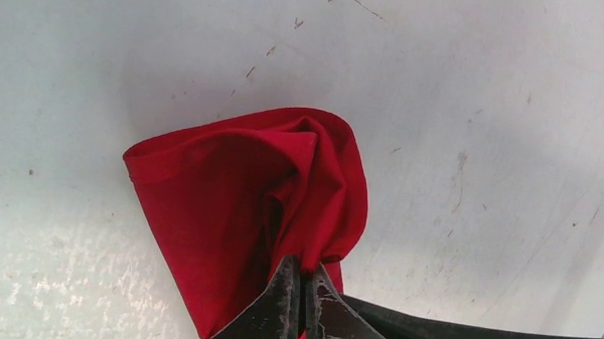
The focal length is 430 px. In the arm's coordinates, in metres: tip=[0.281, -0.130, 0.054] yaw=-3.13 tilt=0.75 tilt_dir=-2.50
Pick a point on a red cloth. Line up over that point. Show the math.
Red cloth: pixel (250, 184)
Where the gripper would land: (268, 243)
Gap right in the image ≈ -0.003 m
Gap up in the image ≈ 0.023 m
Image right, in the arm's axes = (cos(yaw), sin(yaw)) = (cos(-3.13), sin(-3.13)) = (-1.000, -0.012)
Image up, in the arm's axes = (-sin(yaw), cos(yaw)) = (0.012, -1.000)
Move = gap right * image right + gap up * image up = -0.003 * (-1.000, -0.012) + 0.023 * (0.012, -1.000) = (0.003, -0.023) m
Target = tip + move = (0.281, -0.130) + (0.003, -0.023) = (0.284, -0.153) m
Distance to move = sqrt(0.003^2 + (-0.023)^2) = 0.023 m
Lined up to begin with (within 0.02 m)? 0.023 >= 0.02, so no
